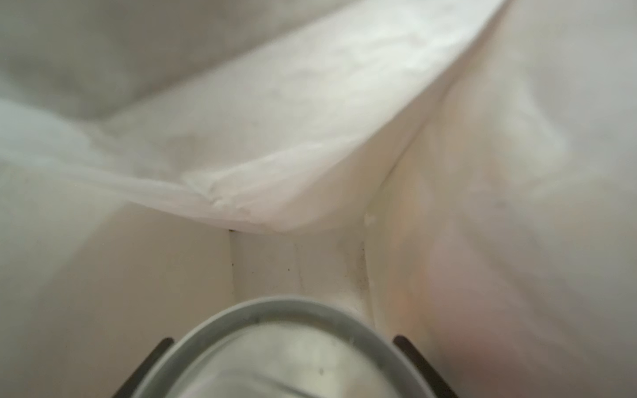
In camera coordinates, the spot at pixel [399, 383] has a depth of 84 millimetres.
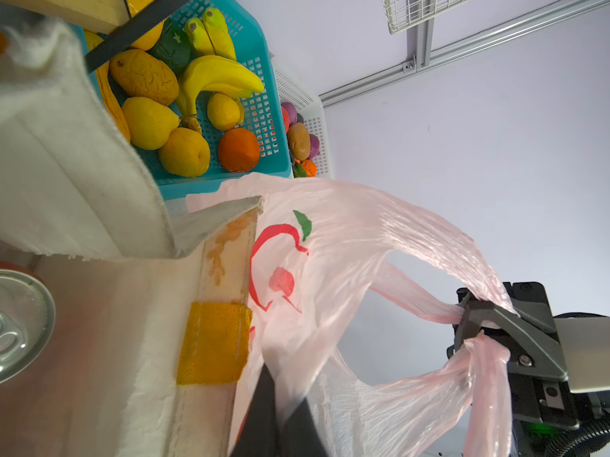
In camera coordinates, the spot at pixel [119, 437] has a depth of 123 millimetres.
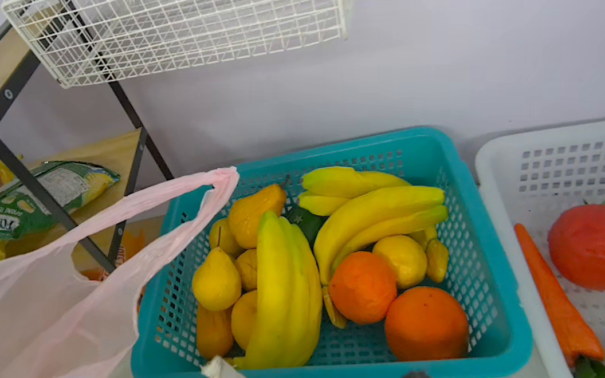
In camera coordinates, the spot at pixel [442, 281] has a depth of 437 millimetres.
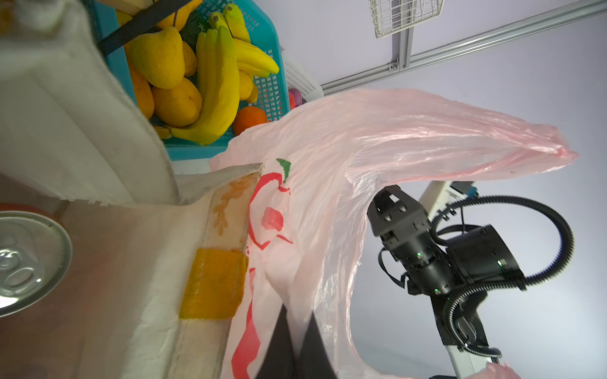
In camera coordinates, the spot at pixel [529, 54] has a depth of 587 millimetres.
